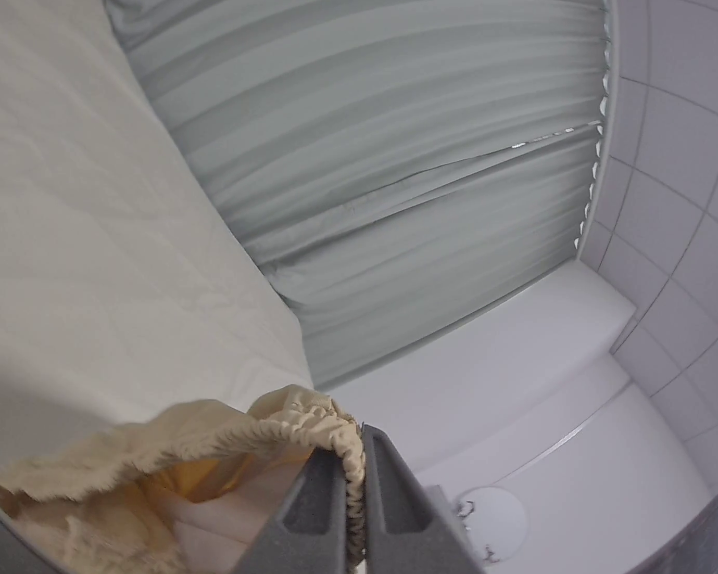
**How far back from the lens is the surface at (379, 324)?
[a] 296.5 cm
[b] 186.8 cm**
[b]

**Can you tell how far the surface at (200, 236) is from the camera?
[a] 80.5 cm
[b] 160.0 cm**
[a]

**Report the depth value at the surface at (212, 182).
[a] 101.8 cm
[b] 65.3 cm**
[a]

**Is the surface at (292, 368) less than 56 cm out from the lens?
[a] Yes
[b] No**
[b]

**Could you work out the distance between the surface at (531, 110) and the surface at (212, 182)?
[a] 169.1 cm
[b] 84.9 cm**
[a]

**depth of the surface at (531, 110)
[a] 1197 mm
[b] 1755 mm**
[a]

